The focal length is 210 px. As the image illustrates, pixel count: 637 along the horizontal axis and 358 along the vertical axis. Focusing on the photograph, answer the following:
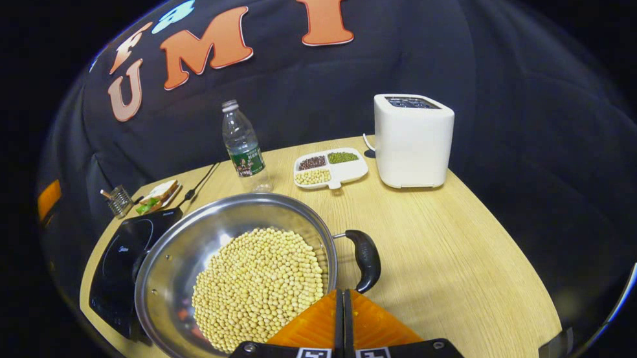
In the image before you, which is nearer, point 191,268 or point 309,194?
point 191,268

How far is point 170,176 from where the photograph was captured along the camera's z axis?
0.738 metres

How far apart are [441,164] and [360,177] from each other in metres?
0.154

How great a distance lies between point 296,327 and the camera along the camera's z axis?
8.3 centimetres

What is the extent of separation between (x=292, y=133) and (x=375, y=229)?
0.521 meters

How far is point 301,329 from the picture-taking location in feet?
0.263

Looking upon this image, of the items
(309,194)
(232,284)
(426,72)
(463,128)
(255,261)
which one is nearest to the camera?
(232,284)

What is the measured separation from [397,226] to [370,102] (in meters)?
0.528

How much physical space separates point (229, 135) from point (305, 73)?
395 mm

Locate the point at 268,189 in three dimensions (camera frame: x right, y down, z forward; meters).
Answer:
(-0.103, 0.023, 0.423)

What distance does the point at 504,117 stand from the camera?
0.464 meters

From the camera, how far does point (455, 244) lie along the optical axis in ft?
0.720

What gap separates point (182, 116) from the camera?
0.607 metres

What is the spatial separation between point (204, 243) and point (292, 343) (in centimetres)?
26.4

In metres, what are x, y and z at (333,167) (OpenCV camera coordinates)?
(0.031, -0.026, 0.429)

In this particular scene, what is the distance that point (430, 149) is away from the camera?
0.291 metres

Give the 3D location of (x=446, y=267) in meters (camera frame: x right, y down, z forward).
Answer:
(0.153, 0.118, 0.193)

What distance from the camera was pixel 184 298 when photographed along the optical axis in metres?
0.194

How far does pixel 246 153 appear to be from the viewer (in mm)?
366

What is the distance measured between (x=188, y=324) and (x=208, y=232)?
0.542ft

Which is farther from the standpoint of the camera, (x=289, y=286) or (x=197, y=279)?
(x=197, y=279)

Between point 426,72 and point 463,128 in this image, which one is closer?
point 426,72

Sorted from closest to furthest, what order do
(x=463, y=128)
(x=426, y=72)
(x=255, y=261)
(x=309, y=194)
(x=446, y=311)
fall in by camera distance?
(x=446, y=311) < (x=255, y=261) < (x=309, y=194) < (x=426, y=72) < (x=463, y=128)
